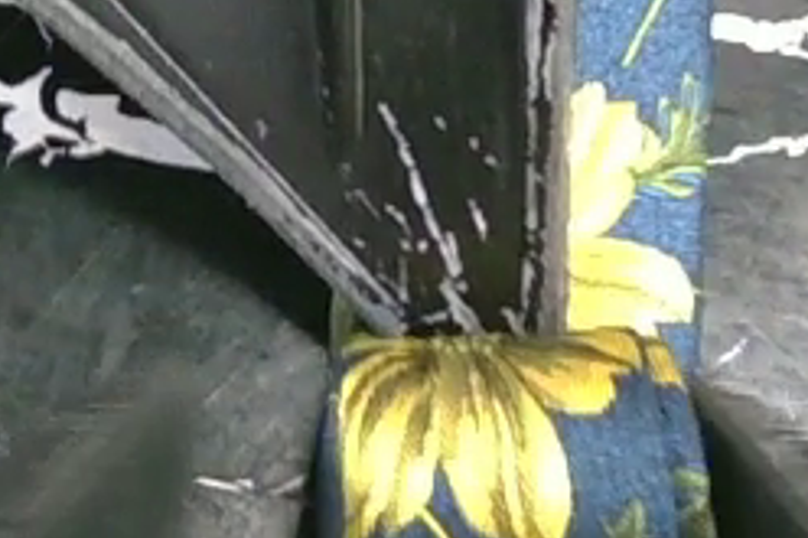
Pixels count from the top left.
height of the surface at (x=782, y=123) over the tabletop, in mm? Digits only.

0

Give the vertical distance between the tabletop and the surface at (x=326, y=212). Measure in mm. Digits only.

26

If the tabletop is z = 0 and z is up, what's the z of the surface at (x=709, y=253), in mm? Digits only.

0

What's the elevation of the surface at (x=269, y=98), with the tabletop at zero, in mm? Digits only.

33

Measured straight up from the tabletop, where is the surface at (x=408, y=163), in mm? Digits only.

32

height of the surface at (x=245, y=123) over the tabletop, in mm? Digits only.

31

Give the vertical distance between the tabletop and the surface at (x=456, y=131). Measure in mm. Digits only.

36

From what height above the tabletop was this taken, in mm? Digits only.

156

